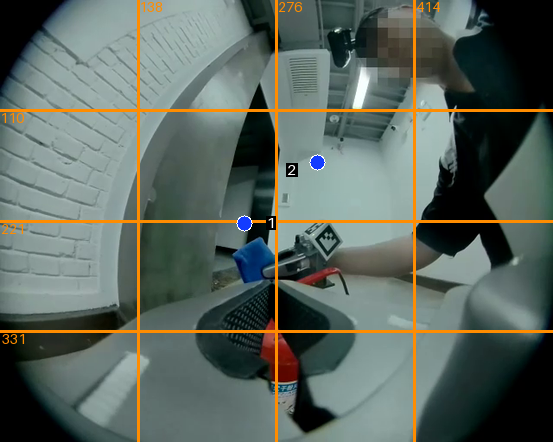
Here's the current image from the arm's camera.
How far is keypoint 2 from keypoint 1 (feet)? 7.3
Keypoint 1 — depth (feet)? 10.3
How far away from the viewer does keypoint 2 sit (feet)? 8.9
